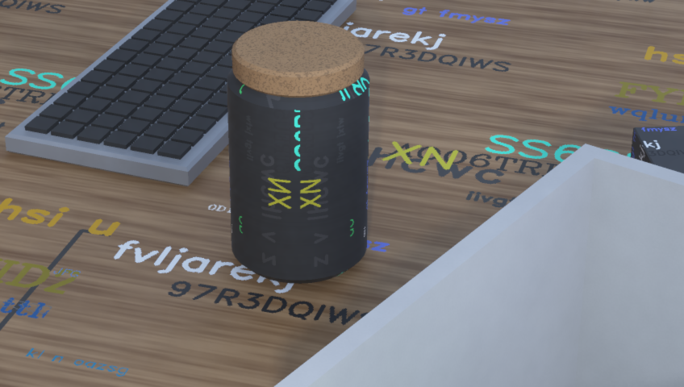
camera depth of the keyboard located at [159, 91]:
119cm
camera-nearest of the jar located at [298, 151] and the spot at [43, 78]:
The jar located at [298, 151]
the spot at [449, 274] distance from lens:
70cm
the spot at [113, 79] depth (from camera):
121cm
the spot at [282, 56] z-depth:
96cm
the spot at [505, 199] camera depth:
110cm
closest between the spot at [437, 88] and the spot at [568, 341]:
The spot at [568, 341]
